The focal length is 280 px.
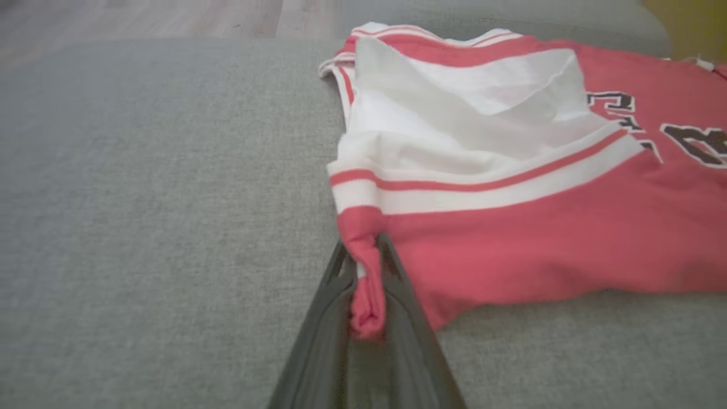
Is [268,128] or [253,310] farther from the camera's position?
[268,128]

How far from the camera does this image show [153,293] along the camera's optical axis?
95 millimetres

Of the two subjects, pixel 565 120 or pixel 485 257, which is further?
pixel 565 120

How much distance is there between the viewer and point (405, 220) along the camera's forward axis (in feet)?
0.345

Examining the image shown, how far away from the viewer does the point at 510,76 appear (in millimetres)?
159

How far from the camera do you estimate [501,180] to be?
117 mm

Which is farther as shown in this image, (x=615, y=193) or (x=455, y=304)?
(x=615, y=193)

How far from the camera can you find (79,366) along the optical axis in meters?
0.081

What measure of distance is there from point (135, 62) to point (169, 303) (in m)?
0.201

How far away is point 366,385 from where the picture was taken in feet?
0.274

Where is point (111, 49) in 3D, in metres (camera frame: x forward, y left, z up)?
(0.210, 0.201, 0.134)

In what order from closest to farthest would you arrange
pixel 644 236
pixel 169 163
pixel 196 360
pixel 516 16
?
pixel 196 360 → pixel 644 236 → pixel 169 163 → pixel 516 16

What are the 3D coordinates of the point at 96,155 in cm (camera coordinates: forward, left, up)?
(13.2, 13.3, 3.1)

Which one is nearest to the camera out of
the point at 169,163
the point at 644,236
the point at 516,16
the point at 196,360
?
the point at 196,360

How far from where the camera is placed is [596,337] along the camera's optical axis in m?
0.094

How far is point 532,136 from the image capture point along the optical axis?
12.8cm

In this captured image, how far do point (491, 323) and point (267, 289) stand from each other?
0.259 ft

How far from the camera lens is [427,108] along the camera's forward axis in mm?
136

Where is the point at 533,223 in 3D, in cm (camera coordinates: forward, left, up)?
(10.8, -6.7, -0.3)

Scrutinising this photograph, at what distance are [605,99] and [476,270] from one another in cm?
18.4

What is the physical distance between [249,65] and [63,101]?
0.116m

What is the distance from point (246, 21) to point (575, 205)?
1327mm

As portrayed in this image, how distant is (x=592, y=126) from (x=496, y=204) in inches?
2.79
